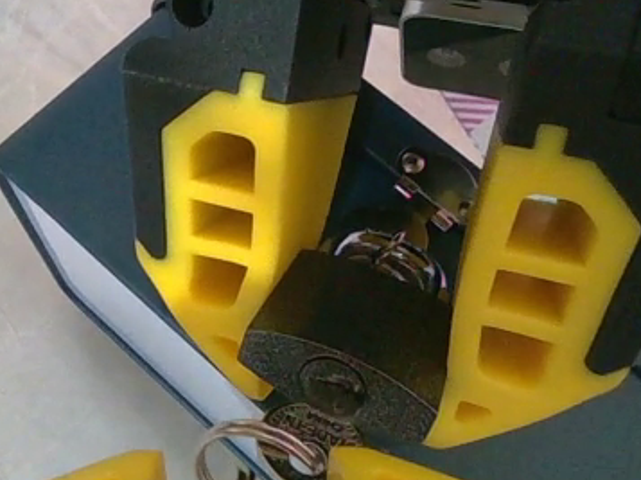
estimated depth of the padlock at (361, 337) ... 11 cm
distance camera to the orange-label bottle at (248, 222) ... not in the image
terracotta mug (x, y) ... terracotta mug not found
the point at (115, 396) depth (from camera) ... 27 cm
